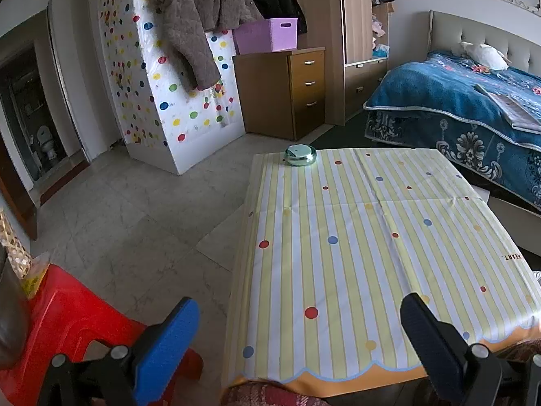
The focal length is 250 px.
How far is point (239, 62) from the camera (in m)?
1.308
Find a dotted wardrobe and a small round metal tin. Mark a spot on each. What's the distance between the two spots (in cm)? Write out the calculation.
Dotted wardrobe: at (170, 90), depth ≈ 107.4 cm
Small round metal tin: at (300, 155), depth ≈ 49.4 cm
Difference in the image plane ≈ 92.7 cm
Depth difference = 107.4 - 49.4 = 58.0 cm
Straight-line distance = sqrt(difference in the image plane^2 + depth difference^2) = sqrt(92.7^2 + 58.0^2) = 109.3 cm
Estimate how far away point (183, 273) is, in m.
0.870
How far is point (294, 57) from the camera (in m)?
1.169
